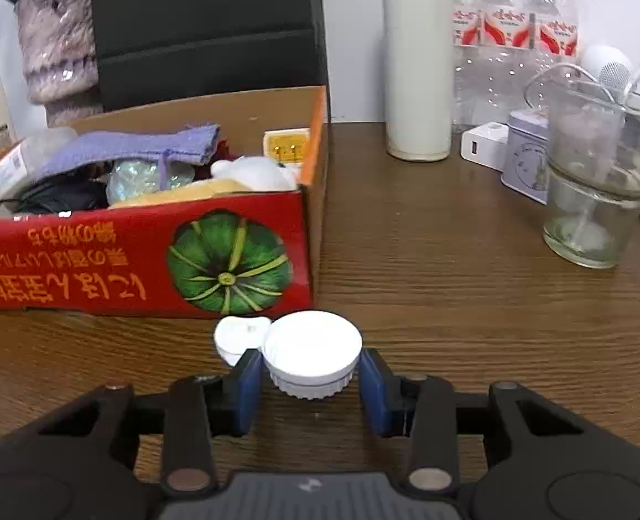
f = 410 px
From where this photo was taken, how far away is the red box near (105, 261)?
Roughly 18.1 cm
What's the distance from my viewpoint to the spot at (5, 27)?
Roughly 45.4 cm
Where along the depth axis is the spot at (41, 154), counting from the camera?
Roughly 28.8 cm
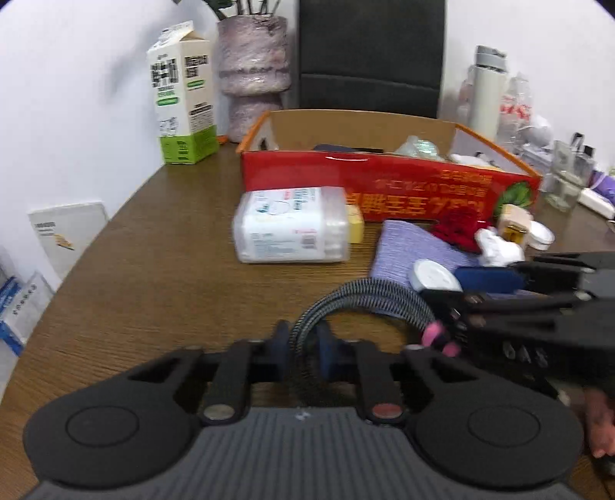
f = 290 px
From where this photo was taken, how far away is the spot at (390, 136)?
Roughly 43.0 cm
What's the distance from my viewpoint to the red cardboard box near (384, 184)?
Roughly 24.3 cm
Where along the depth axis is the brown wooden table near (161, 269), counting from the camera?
Roughly 22.1 cm
